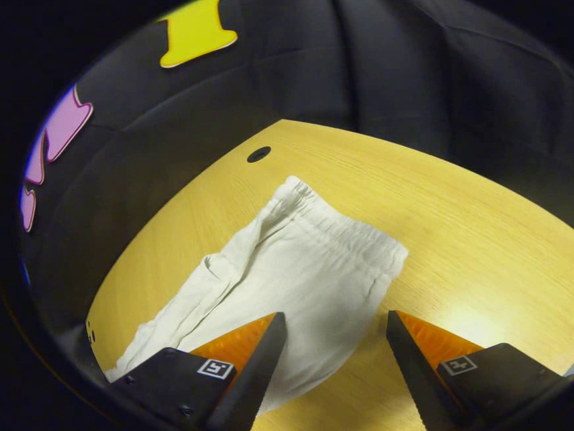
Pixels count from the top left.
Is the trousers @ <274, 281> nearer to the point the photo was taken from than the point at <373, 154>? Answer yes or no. yes
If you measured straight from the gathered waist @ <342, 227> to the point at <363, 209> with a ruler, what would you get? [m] 0.031 m
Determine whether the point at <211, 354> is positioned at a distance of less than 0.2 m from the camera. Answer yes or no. yes
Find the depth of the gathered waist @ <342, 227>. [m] 0.199 m
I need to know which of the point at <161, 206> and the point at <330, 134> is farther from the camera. the point at <161, 206>
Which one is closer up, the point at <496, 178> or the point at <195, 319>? the point at <195, 319>
